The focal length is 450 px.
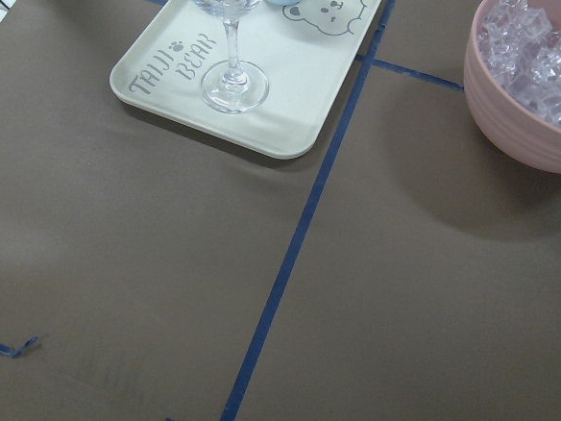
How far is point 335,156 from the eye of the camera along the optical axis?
433mm

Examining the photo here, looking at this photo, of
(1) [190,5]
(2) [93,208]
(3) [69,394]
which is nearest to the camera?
(3) [69,394]

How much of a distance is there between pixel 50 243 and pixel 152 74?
20.3cm

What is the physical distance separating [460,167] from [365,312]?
0.18 metres

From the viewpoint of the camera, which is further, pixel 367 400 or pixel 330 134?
pixel 330 134

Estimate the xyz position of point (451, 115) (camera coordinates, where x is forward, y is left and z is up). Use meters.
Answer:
(0.459, -0.176, 0.097)

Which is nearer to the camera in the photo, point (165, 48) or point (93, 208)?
point (93, 208)

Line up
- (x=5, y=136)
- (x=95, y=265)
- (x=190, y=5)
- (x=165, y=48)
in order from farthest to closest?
(x=190, y=5), (x=165, y=48), (x=5, y=136), (x=95, y=265)

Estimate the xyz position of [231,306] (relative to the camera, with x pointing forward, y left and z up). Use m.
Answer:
(0.364, 0.040, -0.078)

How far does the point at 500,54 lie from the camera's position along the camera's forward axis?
398 millimetres

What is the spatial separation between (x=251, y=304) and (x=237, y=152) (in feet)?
0.49

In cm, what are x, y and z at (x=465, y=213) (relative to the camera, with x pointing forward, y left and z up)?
(40.7, -16.9, -0.3)

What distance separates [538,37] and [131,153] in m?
0.40

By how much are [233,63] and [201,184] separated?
0.409 ft

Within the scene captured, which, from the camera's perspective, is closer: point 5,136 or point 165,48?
point 5,136

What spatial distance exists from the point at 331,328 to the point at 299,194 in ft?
0.41

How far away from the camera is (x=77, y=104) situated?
1.489ft

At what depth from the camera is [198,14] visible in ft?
1.69

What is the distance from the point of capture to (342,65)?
0.48 meters

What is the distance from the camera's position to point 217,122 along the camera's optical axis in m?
0.45

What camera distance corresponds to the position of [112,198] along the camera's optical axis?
406 millimetres

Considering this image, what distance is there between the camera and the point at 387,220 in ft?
1.32

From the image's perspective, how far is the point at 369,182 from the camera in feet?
1.38
